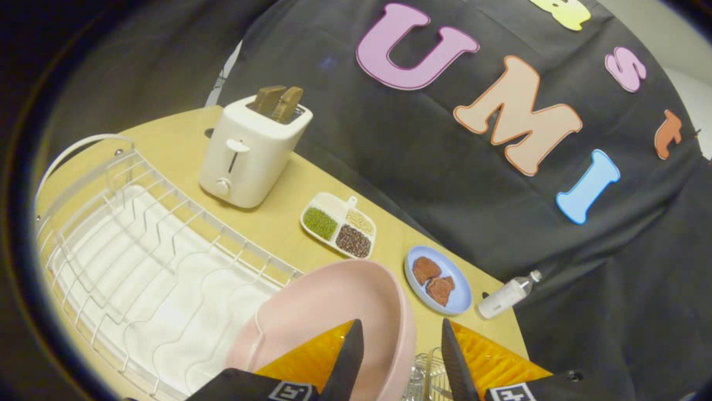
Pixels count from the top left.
In this image, the depth of the spot at (x=263, y=319) is roughly 0.271 metres.
The camera depth at the spot at (x=252, y=256) is 0.360 metres.
Weighing the spot at (x=471, y=75) against the spot at (x=343, y=83) for camera distance, the nearer is the spot at (x=471, y=75).
Along the camera's viewing axis, the spot at (x=415, y=167) is 0.742 metres out.
The spot at (x=511, y=101) is at a depth of 0.578 metres.
From the viewpoint of this photo, the spot at (x=550, y=203) is 0.662 metres away.
The direct distance between the spot at (x=471, y=75) and the spot at (x=263, y=319) works out to 0.775 metres.
